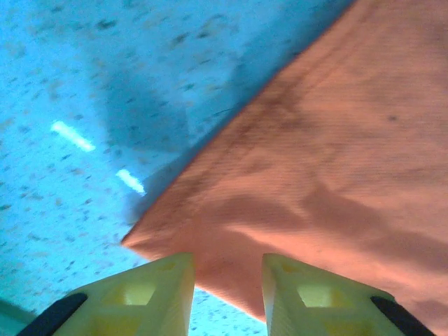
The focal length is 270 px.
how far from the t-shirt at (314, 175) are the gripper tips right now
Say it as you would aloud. Sixty-four millimetres.
